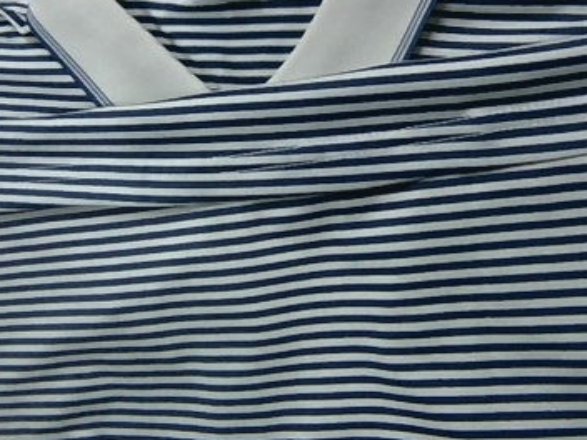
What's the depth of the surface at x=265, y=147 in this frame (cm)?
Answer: 29.6 centimeters
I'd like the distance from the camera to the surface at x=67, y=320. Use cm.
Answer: 34.4 centimeters
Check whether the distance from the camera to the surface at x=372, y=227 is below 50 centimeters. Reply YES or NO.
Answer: YES
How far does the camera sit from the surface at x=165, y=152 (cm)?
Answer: 31.1 centimeters
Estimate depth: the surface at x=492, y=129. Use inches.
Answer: 10.5 inches
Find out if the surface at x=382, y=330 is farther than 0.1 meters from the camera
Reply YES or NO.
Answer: YES
